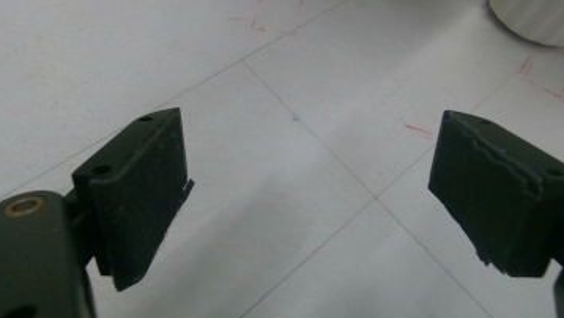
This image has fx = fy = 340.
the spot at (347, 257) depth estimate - 13.0 centimetres
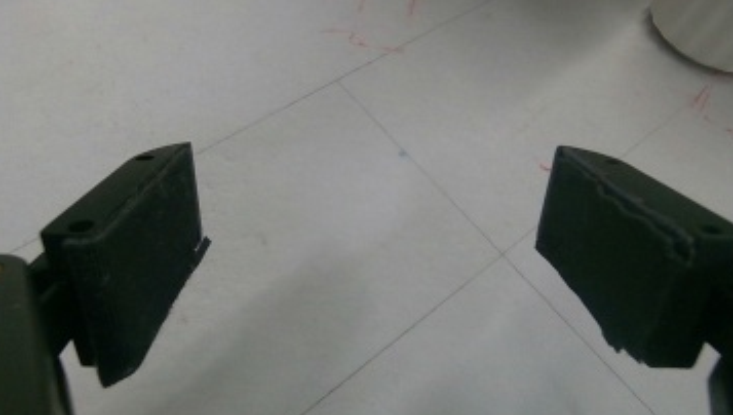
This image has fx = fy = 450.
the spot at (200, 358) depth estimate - 12.4 centimetres
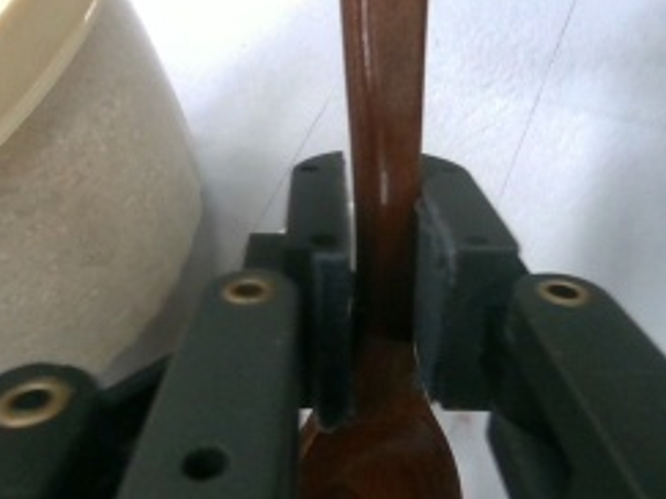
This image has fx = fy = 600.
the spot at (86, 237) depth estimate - 16.7 centimetres
